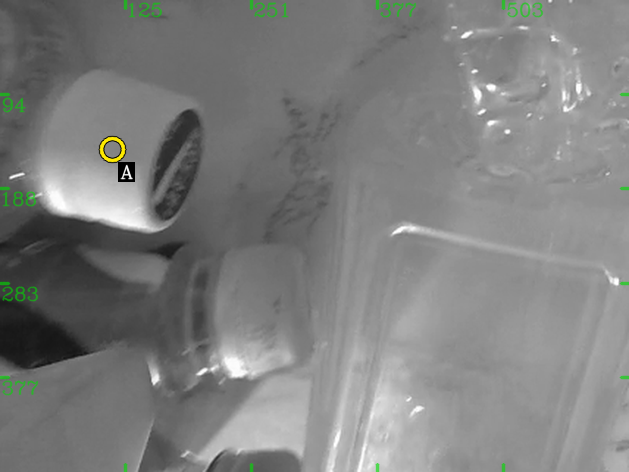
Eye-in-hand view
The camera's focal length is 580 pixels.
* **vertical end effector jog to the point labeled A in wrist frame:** Up by 2.9 cm.
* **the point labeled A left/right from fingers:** Left by 5.4 cm.
